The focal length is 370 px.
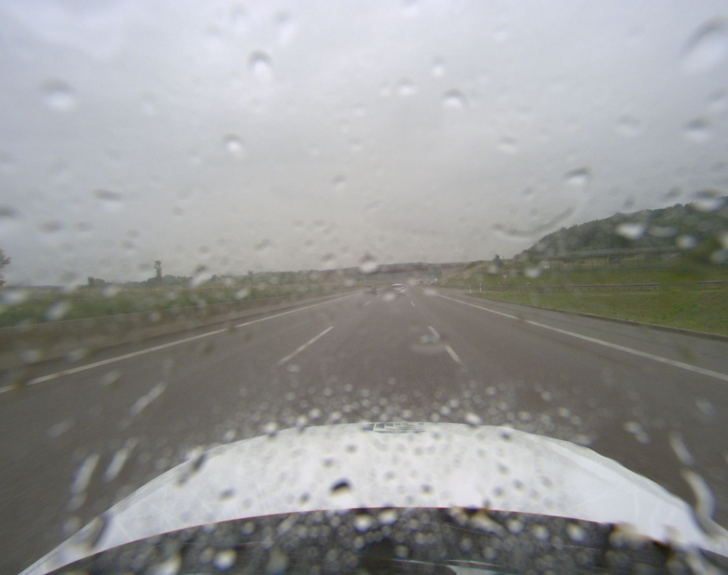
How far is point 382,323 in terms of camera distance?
1424 centimetres

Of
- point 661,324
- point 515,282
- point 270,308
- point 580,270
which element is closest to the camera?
point 661,324

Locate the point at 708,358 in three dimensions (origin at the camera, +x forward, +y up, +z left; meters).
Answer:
(6.65, -1.34, -6.55)

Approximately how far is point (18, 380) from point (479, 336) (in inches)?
381

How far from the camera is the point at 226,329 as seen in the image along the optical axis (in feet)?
44.2

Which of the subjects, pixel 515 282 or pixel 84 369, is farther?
pixel 515 282

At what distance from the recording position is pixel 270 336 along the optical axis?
11.3 m

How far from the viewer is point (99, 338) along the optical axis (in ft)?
31.4

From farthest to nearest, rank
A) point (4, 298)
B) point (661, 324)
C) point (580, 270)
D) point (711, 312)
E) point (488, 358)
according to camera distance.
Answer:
point (580, 270)
point (711, 312)
point (661, 324)
point (4, 298)
point (488, 358)

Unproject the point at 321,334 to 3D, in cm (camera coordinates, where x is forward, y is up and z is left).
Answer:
(1170, -142, 127)

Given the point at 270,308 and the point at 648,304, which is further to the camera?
the point at 270,308

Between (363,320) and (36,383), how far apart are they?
10398 millimetres

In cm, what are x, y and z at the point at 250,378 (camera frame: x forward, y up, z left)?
(618, -145, 182)

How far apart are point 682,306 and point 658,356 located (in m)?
10.4

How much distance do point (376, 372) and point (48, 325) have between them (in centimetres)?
717

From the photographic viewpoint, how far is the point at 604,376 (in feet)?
18.5

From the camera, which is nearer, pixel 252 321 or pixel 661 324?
pixel 661 324

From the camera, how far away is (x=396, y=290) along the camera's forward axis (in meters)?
40.9

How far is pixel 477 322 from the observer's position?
13.8 metres

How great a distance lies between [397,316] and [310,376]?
11081 mm

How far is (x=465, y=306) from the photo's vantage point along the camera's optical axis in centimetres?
2346

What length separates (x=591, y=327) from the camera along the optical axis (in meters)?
11.5

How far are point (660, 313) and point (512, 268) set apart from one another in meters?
46.5
